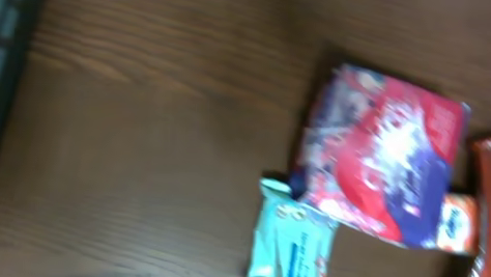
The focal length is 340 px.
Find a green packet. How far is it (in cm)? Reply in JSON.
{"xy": [294, 229], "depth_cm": 30.0}
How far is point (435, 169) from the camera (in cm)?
27.3
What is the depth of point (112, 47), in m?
0.33
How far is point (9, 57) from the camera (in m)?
0.30
